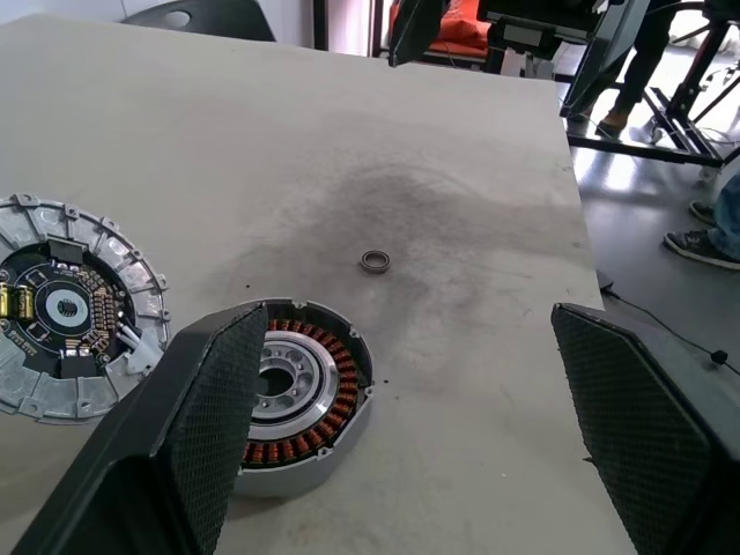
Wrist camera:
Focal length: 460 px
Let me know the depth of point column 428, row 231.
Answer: Approximately 32.7 centimeters
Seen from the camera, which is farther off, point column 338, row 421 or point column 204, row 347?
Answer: Point column 338, row 421
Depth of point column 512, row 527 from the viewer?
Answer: Approximately 18.0 centimeters
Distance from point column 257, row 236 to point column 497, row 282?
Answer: Approximately 16.3 centimeters
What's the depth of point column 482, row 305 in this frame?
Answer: Approximately 27.5 centimeters
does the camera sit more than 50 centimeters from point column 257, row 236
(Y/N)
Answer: N
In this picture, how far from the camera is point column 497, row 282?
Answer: Approximately 29.2 centimeters
